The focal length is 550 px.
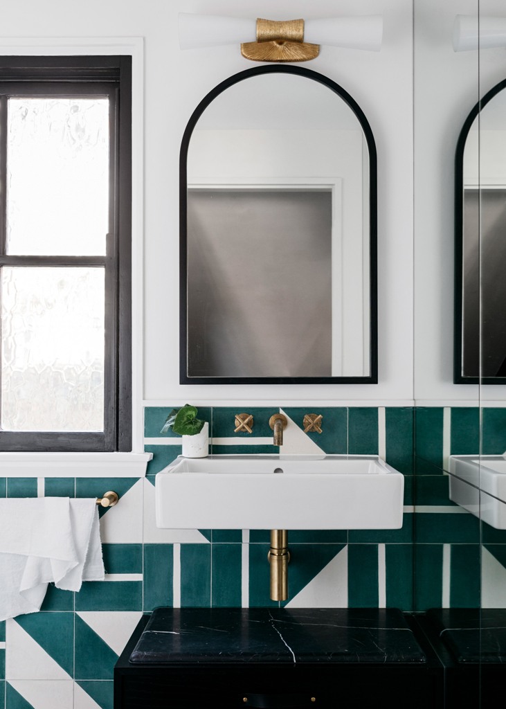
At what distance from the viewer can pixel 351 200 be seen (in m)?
1.71

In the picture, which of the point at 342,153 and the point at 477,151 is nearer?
the point at 477,151

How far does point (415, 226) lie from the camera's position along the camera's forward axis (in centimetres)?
172

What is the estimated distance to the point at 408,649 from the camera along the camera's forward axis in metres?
1.40

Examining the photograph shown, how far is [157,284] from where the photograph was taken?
173 centimetres

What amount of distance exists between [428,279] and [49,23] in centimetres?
141

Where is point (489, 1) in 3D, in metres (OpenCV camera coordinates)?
(0.48, -0.71, 1.11)

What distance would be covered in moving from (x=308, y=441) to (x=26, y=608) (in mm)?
991

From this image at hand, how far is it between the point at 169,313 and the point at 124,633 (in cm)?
99

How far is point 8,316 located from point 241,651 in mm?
1221

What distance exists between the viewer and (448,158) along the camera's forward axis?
139 centimetres

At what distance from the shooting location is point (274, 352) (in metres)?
1.70

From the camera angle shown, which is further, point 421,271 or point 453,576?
point 421,271

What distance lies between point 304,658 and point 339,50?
174cm

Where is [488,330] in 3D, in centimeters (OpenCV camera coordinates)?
(47, -5, 110)

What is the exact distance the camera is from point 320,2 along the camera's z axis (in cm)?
172

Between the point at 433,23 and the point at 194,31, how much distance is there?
685 millimetres

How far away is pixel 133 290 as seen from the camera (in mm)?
1722

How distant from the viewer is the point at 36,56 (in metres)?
1.74

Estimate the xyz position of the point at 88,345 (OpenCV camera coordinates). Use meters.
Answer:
(-0.53, -0.03, 1.78)

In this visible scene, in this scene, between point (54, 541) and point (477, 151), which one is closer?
point (477, 151)
